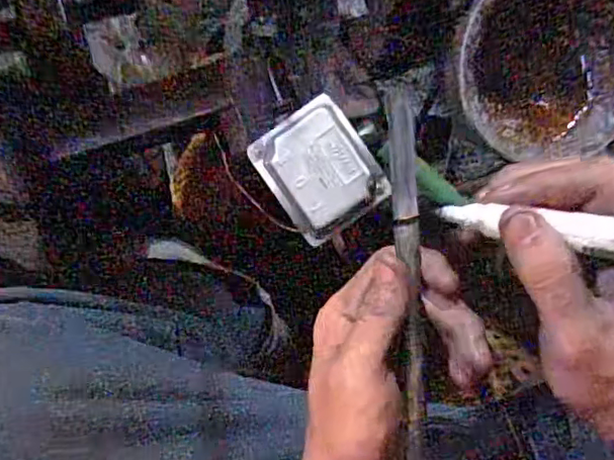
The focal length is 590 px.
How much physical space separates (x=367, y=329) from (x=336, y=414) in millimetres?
42

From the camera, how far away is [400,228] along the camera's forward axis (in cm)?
28.2

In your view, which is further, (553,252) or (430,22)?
(430,22)

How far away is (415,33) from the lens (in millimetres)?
420

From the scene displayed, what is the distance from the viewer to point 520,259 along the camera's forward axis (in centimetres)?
24.4

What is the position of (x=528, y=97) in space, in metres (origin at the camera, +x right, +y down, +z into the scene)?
(0.152, -0.090, 0.406)

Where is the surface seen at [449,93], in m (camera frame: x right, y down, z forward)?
(0.099, -0.094, 0.412)

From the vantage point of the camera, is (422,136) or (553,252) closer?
(553,252)

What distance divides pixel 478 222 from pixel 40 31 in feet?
1.410

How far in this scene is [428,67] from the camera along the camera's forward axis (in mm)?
420

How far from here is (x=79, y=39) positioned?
539 mm

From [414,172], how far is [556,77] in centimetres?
11.5

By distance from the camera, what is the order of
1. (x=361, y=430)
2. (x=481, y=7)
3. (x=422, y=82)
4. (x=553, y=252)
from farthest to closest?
(x=422, y=82) > (x=481, y=7) > (x=361, y=430) > (x=553, y=252)

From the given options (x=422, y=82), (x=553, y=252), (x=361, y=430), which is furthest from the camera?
(x=422, y=82)

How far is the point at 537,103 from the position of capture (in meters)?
0.408

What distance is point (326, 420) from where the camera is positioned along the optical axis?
272 mm

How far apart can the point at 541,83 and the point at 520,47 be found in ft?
0.099

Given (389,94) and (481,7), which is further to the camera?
(389,94)

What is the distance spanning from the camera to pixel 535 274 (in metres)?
0.242

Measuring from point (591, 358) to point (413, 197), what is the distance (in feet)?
0.696

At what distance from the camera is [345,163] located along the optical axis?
0.407 metres

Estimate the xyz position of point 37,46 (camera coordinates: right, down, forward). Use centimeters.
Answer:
(-22.8, -15.6, 51.9)

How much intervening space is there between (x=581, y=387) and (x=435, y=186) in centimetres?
20.9
